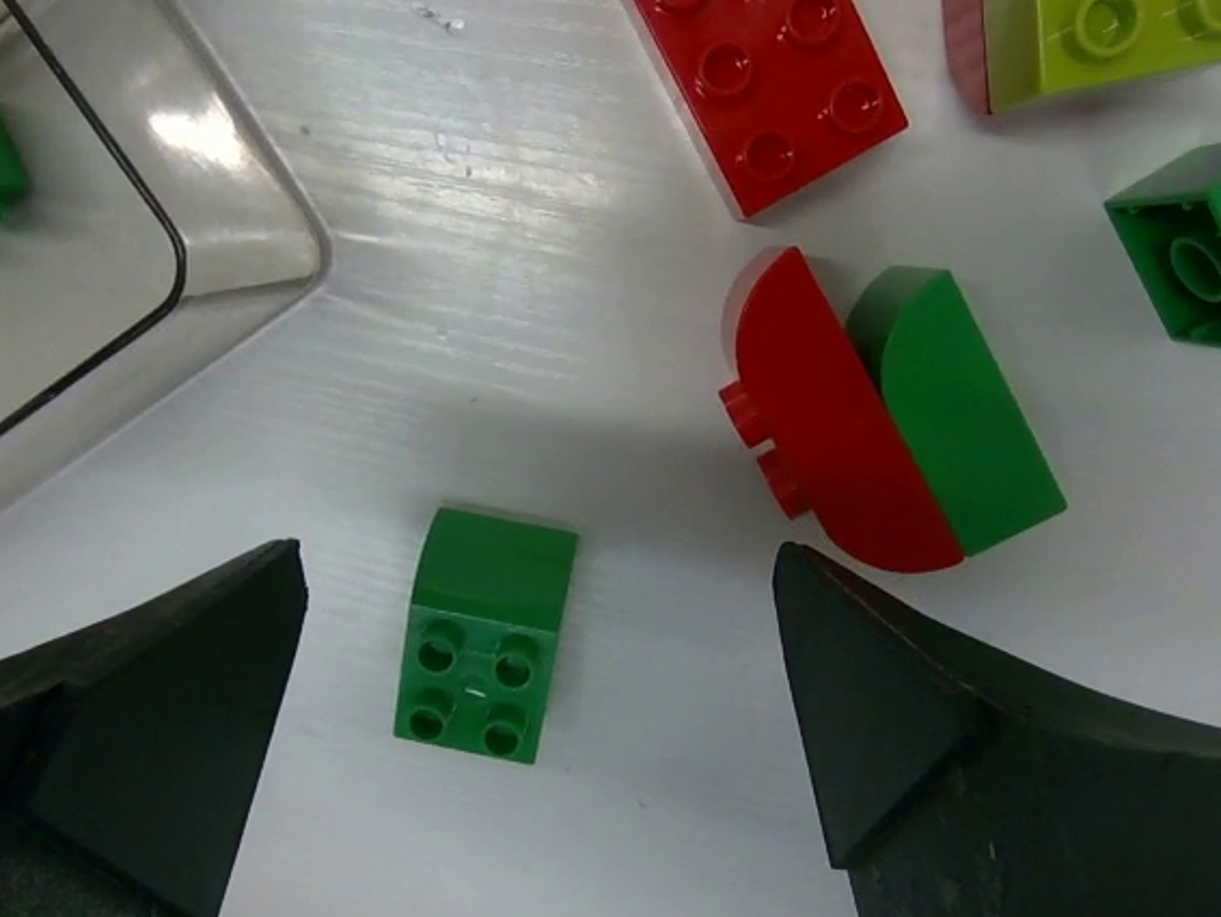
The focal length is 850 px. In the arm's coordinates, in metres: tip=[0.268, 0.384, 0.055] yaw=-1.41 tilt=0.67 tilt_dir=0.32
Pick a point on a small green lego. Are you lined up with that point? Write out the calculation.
Small green lego: pixel (1176, 221)
Where the gripper would land if lowered straight down: (566, 509)
Gap right in the picture ≈ 0.112 m
Gap up in the picture ≈ 0.060 m
Picture right, in the arm's axes = (cos(yaw), sin(yaw)) = (cos(-1.41), sin(-1.41)) = (0.160, -0.987)
Picture up, in the arm's axes = (-sin(yaw), cos(yaw)) = (0.987, 0.160)
Move = gap right · picture right + gap up · picture up = 0.112 · (0.160, -0.987) + 0.060 · (0.987, 0.160) = (0.077, -0.101) m
Goal = tip + move = (0.268, 0.384) + (0.077, -0.101) = (0.345, 0.283) m
Length of the move = √(0.077² + (-0.101)²) = 0.127 m
Lined up (within 0.02 m)? 0.127 ≥ 0.02, so no
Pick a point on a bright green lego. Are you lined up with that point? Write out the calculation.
Bright green lego: pixel (490, 592)
Where the gripper would land if lowered straight down: (566, 509)
Gap right in the picture ≈ -0.012 m
Gap up in the picture ≈ -0.013 m
Picture right, in the arm's axes = (cos(yaw), sin(yaw)) = (cos(-1.41), sin(-1.41)) = (0.160, -0.987)
Picture up, in the arm's axes = (-sin(yaw), cos(yaw)) = (0.987, 0.160)
Move = gap right · picture right + gap up · picture up = -0.012 · (0.160, -0.987) + (-0.013) · (0.987, 0.160) = (-0.015, 0.010) m
Goal = tip + move = (0.268, 0.384) + (-0.015, 0.010) = (0.253, 0.394) m
Length of the move = √((-0.015)² + 0.010²) = 0.018 m
Lined up (within 0.02 m)? 0.018 < 0.02, so yes
